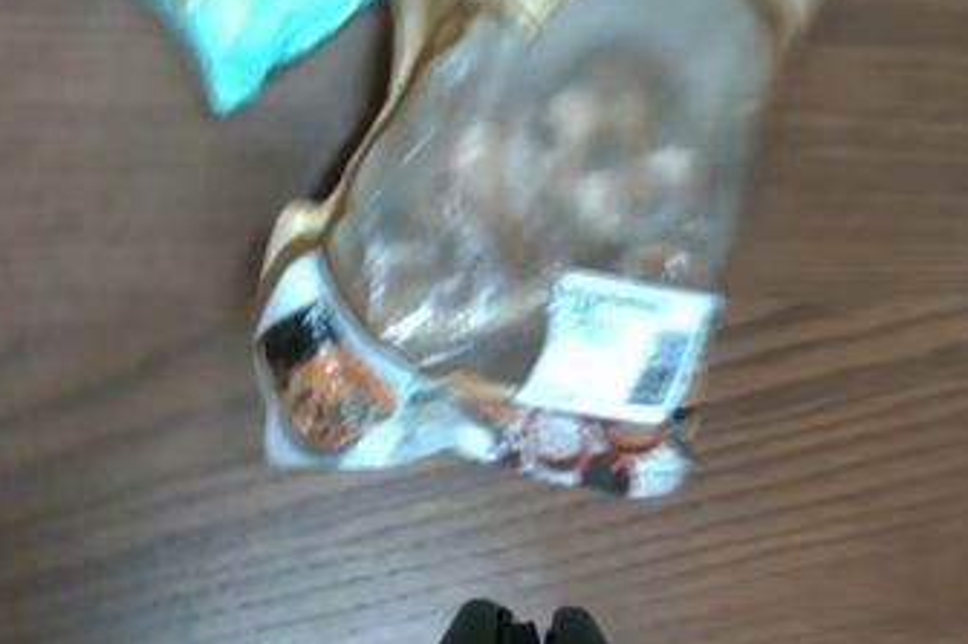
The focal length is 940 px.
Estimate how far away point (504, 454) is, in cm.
25.5
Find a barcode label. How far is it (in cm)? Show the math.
Location: (628, 327)
Edge pixels: (605, 416), (631, 280)
Span in the image = sqrt((631 - 605)**2 + (416 - 280)**2) = 138 px
Physical span ~ 3.8 cm
Depth = focal length * physical span / span in the image = 940 * 3.8 / 138 = 25.9 cm
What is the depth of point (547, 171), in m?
0.238
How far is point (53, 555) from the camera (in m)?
0.249
